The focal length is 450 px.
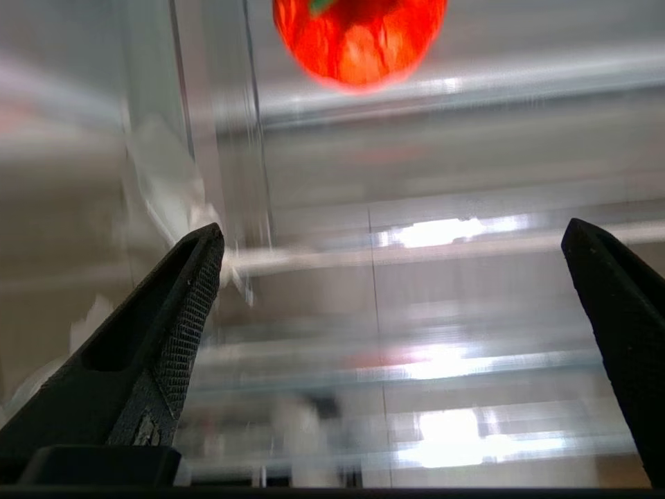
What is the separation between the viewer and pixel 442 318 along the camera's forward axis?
3.570 ft

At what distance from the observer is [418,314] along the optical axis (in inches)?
43.02

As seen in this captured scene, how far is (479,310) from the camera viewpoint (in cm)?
107.4

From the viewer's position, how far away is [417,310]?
109.2cm
